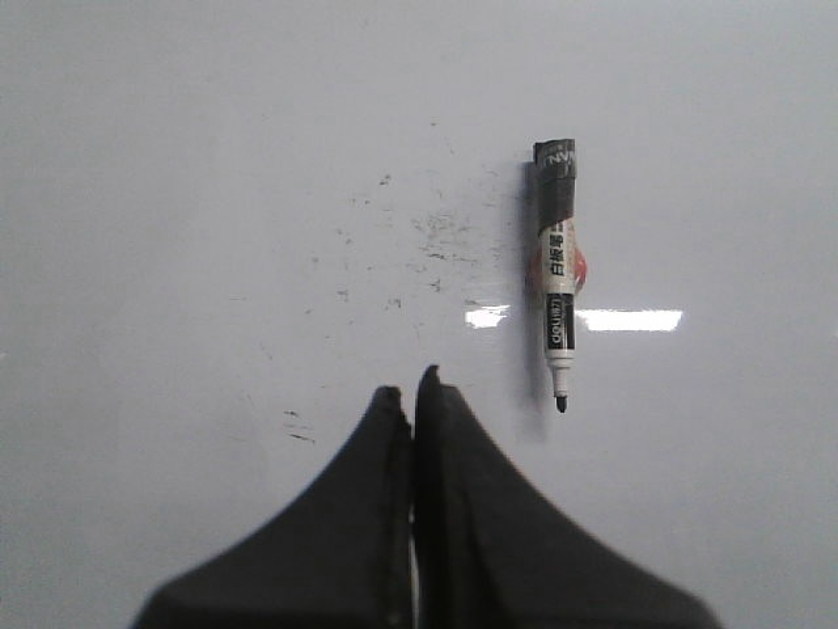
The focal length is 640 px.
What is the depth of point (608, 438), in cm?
34.4
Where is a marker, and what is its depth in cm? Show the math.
Pixel: (554, 156)
Endpoints: (554, 140), (554, 396)
Apparent span = 396 − 140 = 256 px
True span ≈ 13.0 cm
Distance from the camera = focal length × true span / apparent span = 640 × 13.0 / 256 = 32.5 cm
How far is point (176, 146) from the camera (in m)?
0.355
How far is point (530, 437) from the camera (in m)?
0.344
